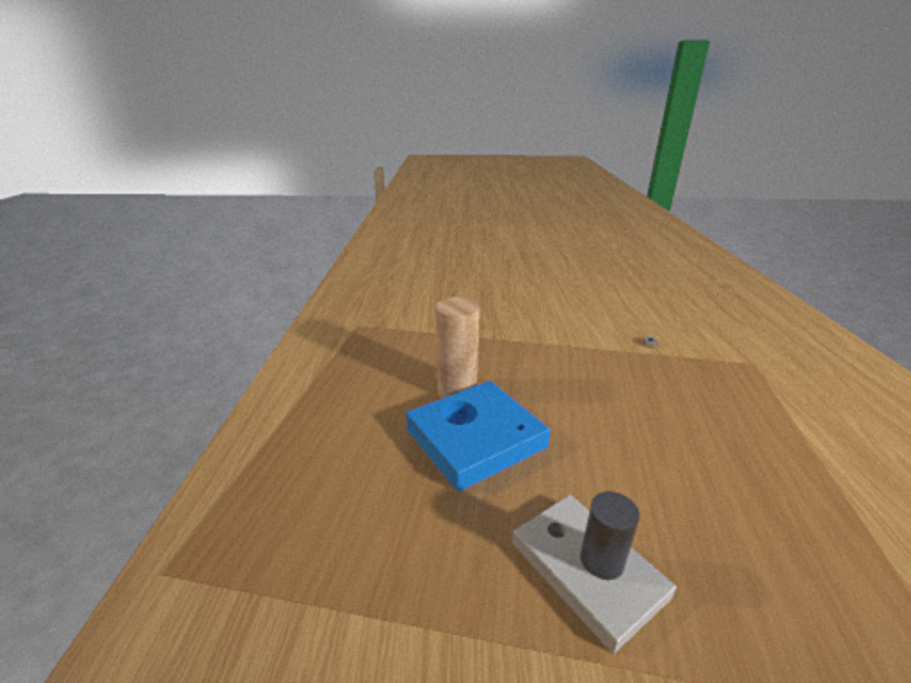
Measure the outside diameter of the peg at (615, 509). 24 mm
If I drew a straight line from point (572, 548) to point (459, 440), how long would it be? 103 mm
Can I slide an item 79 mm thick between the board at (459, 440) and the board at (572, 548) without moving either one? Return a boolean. false
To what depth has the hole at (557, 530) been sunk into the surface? 10 mm
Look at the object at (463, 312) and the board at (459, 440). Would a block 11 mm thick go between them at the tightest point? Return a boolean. false
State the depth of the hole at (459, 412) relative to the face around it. 13 mm
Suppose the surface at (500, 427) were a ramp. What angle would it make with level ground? 0 degrees
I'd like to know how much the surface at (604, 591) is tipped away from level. 0 degrees
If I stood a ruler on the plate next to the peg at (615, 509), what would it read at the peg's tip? 41 mm
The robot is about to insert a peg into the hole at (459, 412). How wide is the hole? 29 mm
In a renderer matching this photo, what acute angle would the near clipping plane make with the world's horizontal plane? 60 degrees
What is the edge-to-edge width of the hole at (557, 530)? 11 mm
